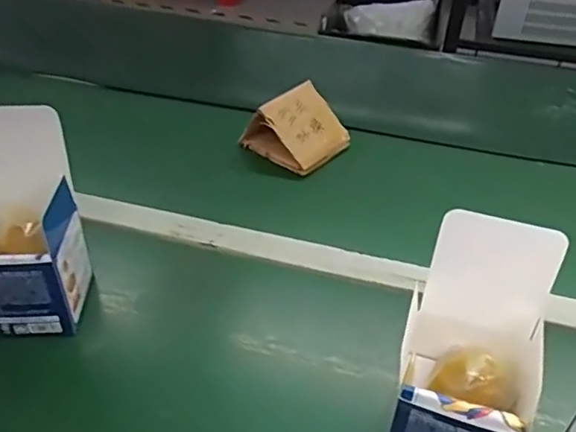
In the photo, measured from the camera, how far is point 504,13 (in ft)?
6.725

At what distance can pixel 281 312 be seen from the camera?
997 mm

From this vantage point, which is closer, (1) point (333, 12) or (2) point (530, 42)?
(2) point (530, 42)

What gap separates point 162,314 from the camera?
96.3cm

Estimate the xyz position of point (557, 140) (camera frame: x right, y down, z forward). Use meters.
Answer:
(0.398, -0.112, 0.834)

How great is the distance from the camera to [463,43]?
89.85 inches

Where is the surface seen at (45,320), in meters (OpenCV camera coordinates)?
(-0.214, 0.093, 0.500)

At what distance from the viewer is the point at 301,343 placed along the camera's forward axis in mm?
1004

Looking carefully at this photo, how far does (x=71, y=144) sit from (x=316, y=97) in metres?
0.333

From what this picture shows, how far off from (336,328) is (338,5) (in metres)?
2.067

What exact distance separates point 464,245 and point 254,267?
573mm

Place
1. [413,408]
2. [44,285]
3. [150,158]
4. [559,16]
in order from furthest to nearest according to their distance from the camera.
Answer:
[559,16], [150,158], [44,285], [413,408]

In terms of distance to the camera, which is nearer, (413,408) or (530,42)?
(413,408)

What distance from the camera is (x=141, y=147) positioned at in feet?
2.863

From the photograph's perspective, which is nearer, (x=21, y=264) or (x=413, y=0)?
(x=21, y=264)

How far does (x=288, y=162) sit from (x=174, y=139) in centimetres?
26.3

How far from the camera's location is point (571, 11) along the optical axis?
6.487 feet

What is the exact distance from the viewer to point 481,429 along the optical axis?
0.358 metres

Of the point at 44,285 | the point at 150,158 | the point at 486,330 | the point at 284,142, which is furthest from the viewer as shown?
the point at 150,158

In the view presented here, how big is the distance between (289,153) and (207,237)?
6.48 inches

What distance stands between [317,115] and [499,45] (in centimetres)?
166.8

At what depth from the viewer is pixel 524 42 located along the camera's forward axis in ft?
6.877

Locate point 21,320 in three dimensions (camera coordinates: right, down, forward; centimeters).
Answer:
(-23.5, 9.2, 49.8)
